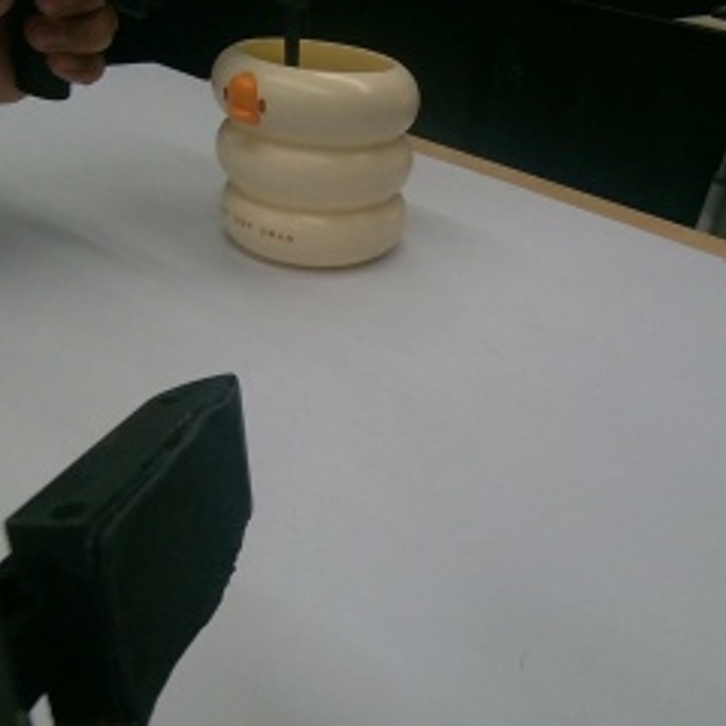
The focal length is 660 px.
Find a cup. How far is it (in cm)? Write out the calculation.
Pixel: (313, 143)
Edge pixels: (219, 152), (409, 152)
Apparent size = 409 − 219 = 190 px
Real size ≈ 9.5 cm
Depth = focal length × real size ÷ apparent size = 660 × 9.5 ÷ 190 = 33.0 cm
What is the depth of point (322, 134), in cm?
30.6
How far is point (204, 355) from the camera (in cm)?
27.6
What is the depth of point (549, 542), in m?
0.22
